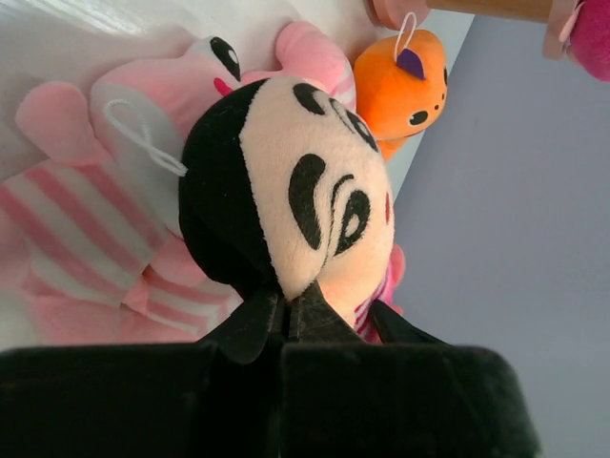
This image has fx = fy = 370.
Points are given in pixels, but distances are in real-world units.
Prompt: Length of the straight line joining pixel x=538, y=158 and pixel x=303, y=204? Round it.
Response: 69 centimetres

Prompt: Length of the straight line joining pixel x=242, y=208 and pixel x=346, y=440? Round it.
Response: 10 centimetres

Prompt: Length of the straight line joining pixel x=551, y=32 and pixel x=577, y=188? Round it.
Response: 43 centimetres

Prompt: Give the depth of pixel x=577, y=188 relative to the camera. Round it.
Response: 63 centimetres

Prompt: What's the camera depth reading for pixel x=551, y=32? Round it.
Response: 31 centimetres

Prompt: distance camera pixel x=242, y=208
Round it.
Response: 12 centimetres

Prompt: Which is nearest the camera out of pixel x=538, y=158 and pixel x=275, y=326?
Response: pixel x=275, y=326

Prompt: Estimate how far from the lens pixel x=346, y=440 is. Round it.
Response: 3 centimetres

